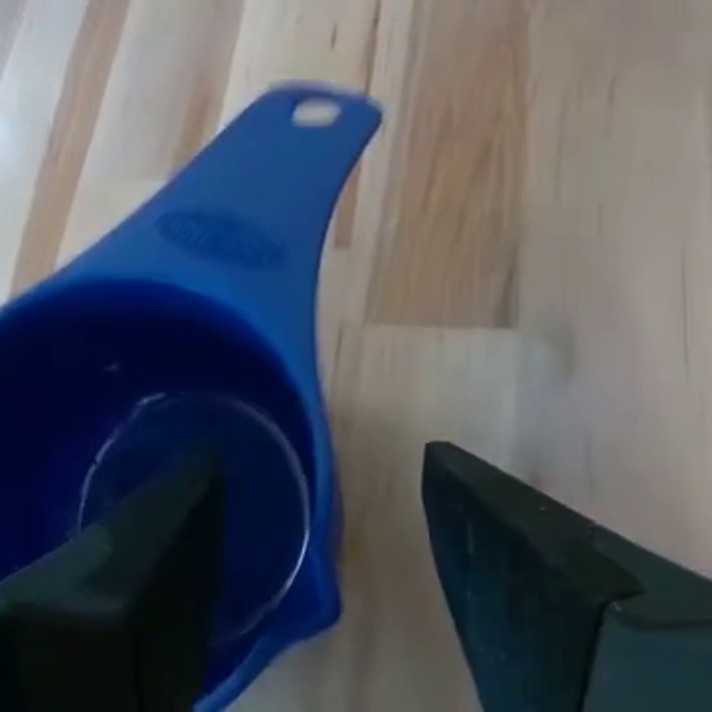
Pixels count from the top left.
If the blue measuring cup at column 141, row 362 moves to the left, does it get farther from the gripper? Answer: Yes
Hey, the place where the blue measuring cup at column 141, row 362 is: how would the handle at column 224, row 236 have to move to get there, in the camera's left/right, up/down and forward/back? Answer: Left 0.8 in / down 0.9 in / forward 0.7 in
